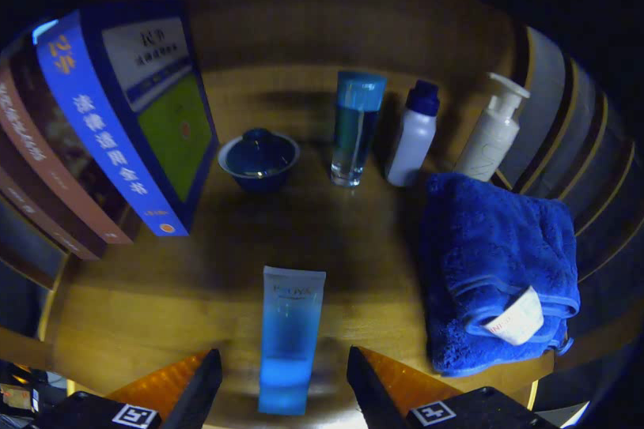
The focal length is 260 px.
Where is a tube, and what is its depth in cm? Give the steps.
Location: (289, 337)
Opposite edges: (261, 339), (316, 344)
Size in pixels = √((316 − 261)² + (344 − 339)²) = 55 px
Real size ≈ 3.3 cm
Depth = focal length × real size / size in pixels = 260 × 3.3 / 55 = 15.6 cm
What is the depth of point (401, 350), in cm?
16.8
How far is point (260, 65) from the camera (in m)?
0.202
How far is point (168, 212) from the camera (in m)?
0.207
